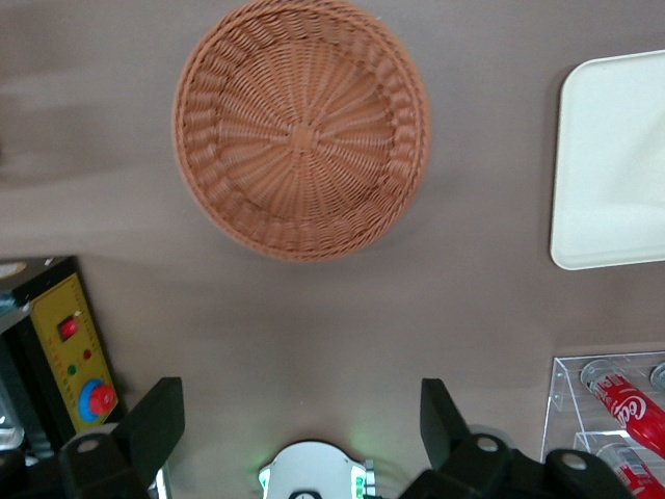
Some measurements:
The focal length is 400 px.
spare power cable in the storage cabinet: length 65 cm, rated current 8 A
Let me check the distance from the yellow control box @ 73,342 to pixel 351,388.
Answer: 16 in
Next, the distance between the tray @ 613,167 and the basket @ 300,130.
Answer: 16 in
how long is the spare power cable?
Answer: The spare power cable is 65 cm long.
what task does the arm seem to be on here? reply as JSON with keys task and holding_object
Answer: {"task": "unclear, open gripper is over a table with a basket, a tray and bottles, possibly before a pick and place", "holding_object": false}
Range to the basket @ 300,130?
Answer: 19 in
What's the straight distance from pixel 92,94 over to pixel 286,84?
Answer: 10 in
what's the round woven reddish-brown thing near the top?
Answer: a wicker basket
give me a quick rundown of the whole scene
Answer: Grey tabletop with a round wicker basket at the top and a white rounded-corner tray on the right. A black and yellow unit with buttons is at the left, and a clear bin with red-labelled bottles is at the lower right. Black gripper fingers and a white domed device are at the bottom edge.
